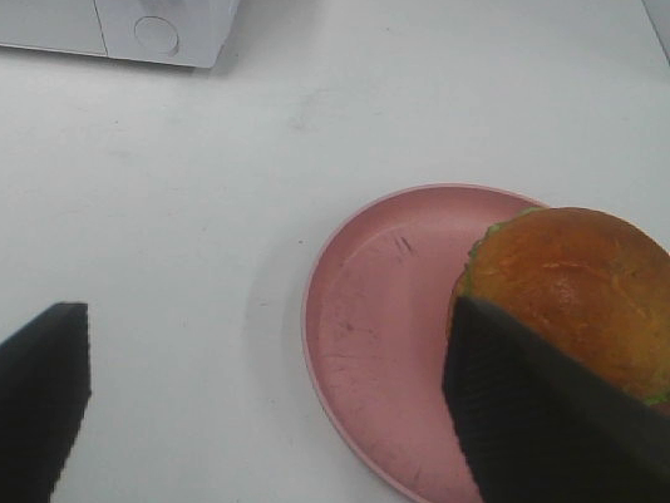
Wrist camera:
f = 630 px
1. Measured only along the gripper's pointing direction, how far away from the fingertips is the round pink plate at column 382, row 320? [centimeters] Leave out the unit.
22.7
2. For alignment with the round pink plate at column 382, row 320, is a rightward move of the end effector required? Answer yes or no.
yes
